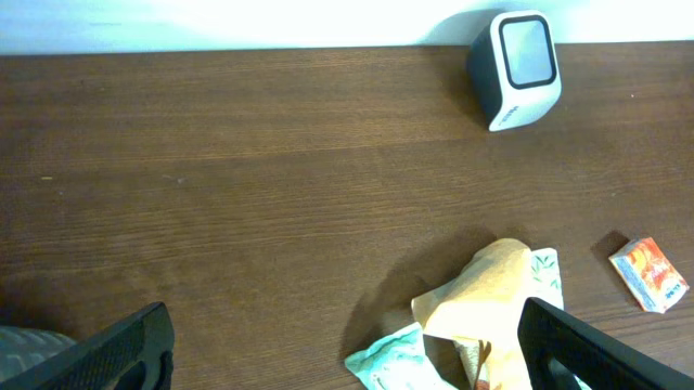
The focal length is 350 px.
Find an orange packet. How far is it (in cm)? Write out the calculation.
Position in the image: (654, 281)
Edges: (630, 289), (668, 261)
Apparent size = sqrt((668 - 630)**2 + (289 - 261)**2) = 47 px
Actual size ~ 5.7 cm
Depth = focal length * actual size / apparent size = 350 * 5.7 / 47 = 42.4 cm
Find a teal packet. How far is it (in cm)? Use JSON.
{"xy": [392, 366], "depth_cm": 32.5}
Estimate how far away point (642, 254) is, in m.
0.42
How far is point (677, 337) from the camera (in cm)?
42.5
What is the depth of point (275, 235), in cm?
38.0
